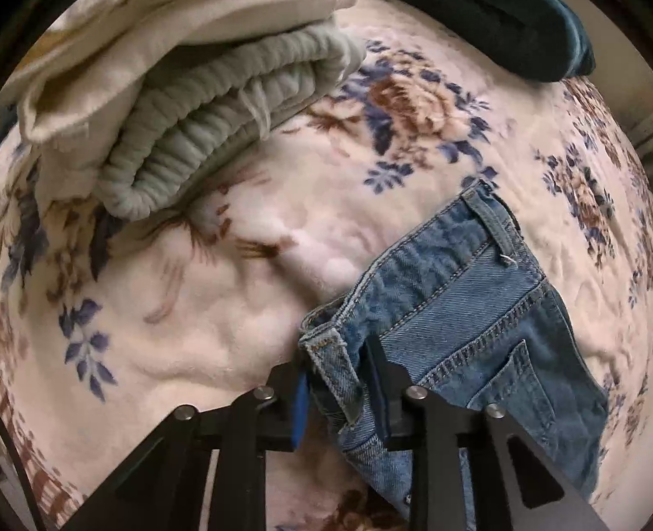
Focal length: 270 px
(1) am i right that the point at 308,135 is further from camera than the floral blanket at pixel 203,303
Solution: Yes
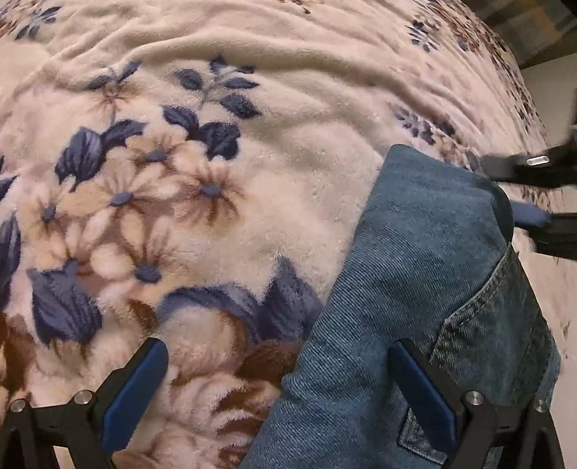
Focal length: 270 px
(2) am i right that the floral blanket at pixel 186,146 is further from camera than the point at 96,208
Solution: Yes
